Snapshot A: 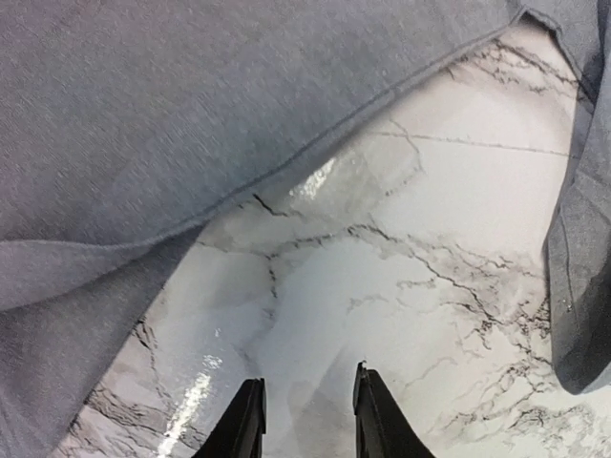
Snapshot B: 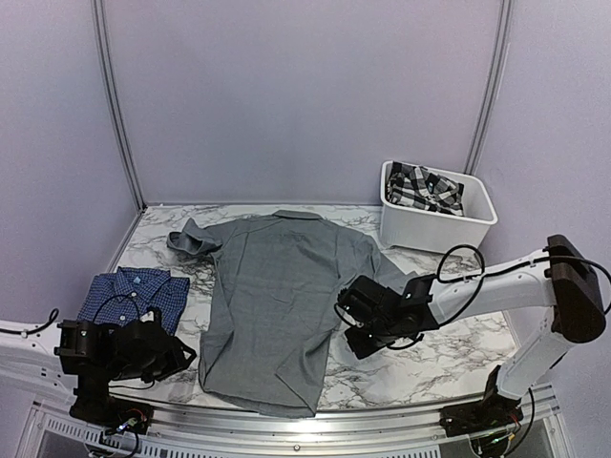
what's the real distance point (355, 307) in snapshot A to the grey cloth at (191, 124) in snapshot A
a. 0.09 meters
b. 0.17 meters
a
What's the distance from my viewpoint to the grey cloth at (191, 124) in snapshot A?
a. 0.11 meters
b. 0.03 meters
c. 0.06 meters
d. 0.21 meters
a
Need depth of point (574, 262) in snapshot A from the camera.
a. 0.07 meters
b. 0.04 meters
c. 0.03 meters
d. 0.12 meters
d
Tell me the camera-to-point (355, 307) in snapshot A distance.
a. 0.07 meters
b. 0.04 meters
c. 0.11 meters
c
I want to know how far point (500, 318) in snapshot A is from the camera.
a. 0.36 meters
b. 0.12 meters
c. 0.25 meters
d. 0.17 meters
b
